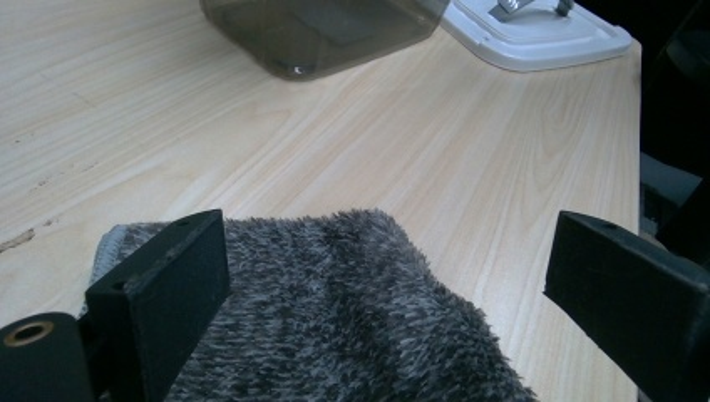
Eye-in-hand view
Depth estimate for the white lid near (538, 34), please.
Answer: 37.1 centimeters
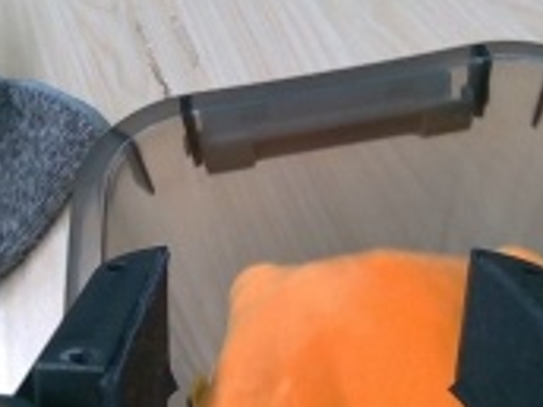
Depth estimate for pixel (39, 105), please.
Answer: 37.3 centimeters
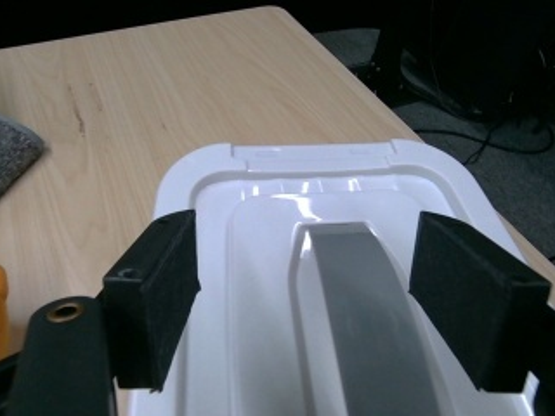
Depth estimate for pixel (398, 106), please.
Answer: 161.4 centimeters
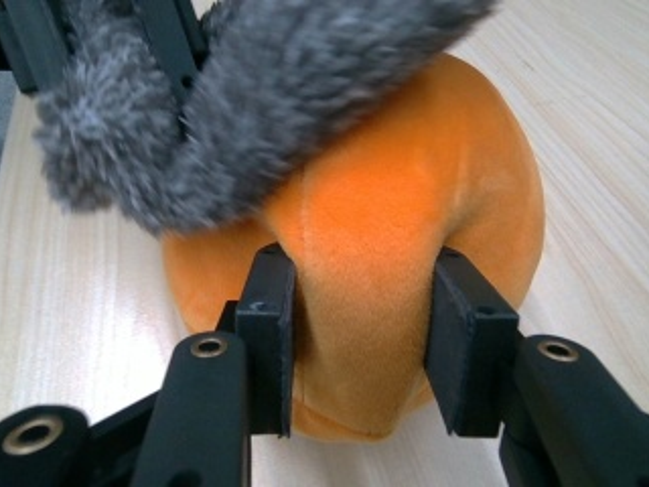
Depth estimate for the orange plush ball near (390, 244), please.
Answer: 7.8 centimeters
